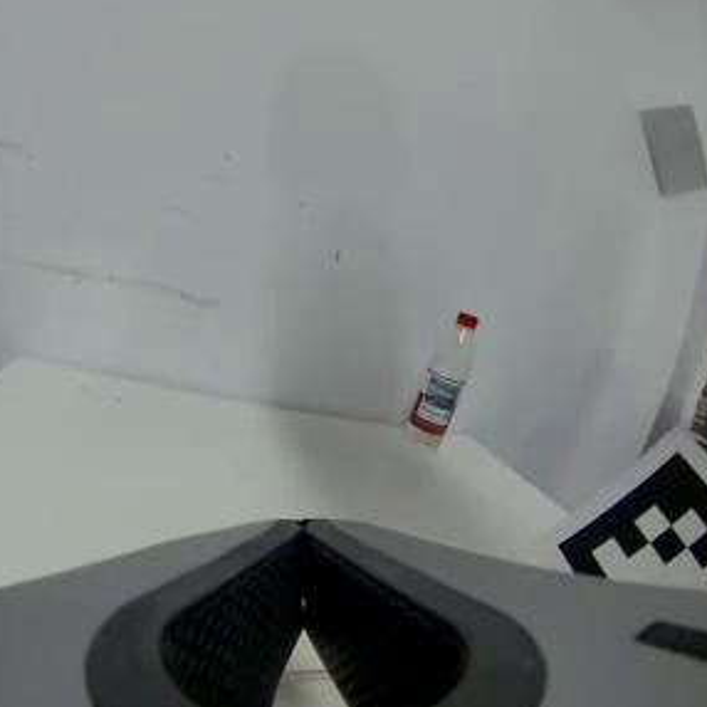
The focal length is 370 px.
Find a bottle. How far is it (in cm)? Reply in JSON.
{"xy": [438, 396], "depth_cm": 55.8}
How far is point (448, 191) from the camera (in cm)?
61.1
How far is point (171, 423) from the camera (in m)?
0.460
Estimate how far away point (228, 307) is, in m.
0.561
